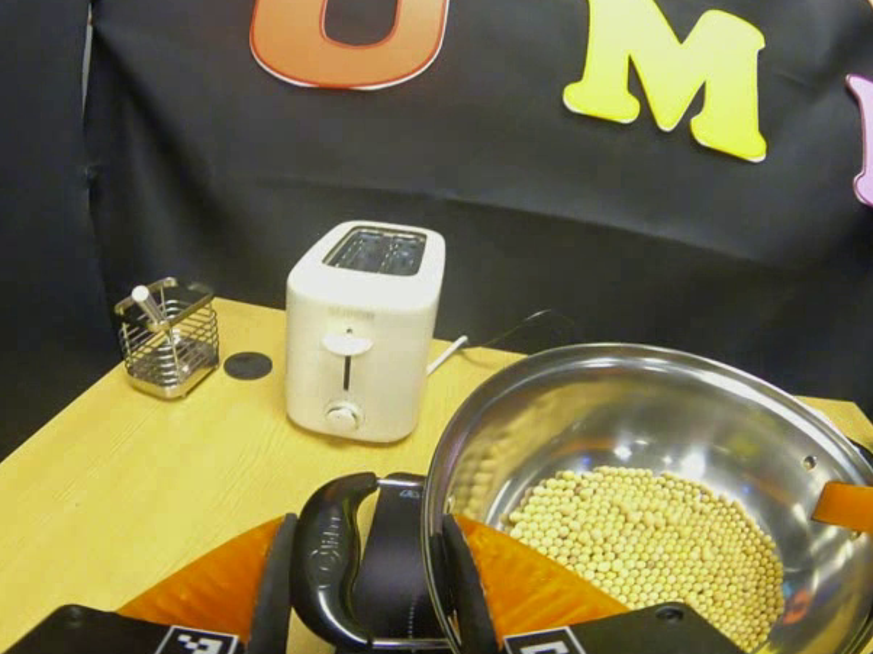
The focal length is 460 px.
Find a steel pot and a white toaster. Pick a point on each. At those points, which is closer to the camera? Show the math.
Steel pot: pixel (693, 416), depth ≈ 24.2 cm
White toaster: pixel (363, 329), depth ≈ 35.3 cm
Compare the depths: 24.2 < 35.3
Closer: steel pot
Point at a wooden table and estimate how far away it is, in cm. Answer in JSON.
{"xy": [86, 506], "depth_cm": 27.3}
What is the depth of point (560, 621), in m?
0.075
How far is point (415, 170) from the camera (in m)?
0.615
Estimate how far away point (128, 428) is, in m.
0.364
